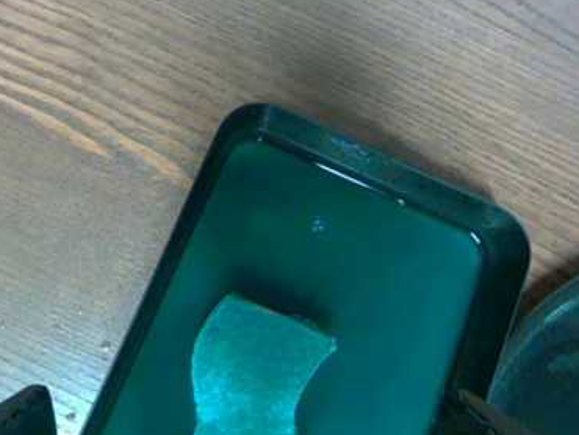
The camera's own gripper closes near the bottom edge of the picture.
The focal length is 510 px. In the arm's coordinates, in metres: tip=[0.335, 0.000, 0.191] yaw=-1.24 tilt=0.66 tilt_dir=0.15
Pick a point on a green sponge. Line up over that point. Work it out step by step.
Green sponge: at (260, 352)
Going straight down, the gripper lands at: (198, 362)
Gap right in the image: about 0.032 m
Gap up in the image: about 0.005 m
Image right, in the arm's axes = (cos(yaw), sin(yaw)) = (cos(-1.24), sin(-1.24)) = (0.325, -0.946)
Image up, in the arm's axes = (-sin(yaw), cos(yaw)) = (0.946, 0.325)
Move = gap right * image right + gap up * image up = 0.032 * (0.325, -0.946) + 0.005 * (0.946, 0.325) = (0.015, -0.029) m
New position = tip + move = (0.335, 0.000) + (0.015, -0.029) = (0.350, -0.029) m
Length of the move = sqrt(0.015^2 + (-0.029)^2) = 0.033 m
Already lined up (within 0.02 m)? 0.033 >= 0.02, so no
